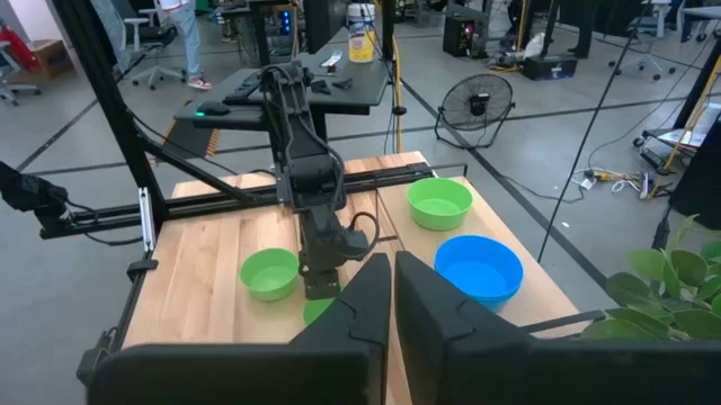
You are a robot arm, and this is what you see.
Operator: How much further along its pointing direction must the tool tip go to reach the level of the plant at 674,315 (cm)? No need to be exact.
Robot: 10 cm
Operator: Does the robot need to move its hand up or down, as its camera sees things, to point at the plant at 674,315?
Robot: down
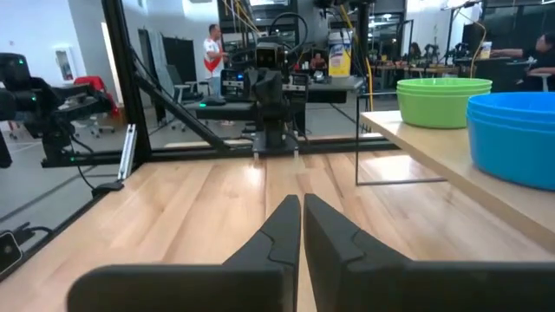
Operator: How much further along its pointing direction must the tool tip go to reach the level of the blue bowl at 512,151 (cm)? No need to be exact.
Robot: 10 cm
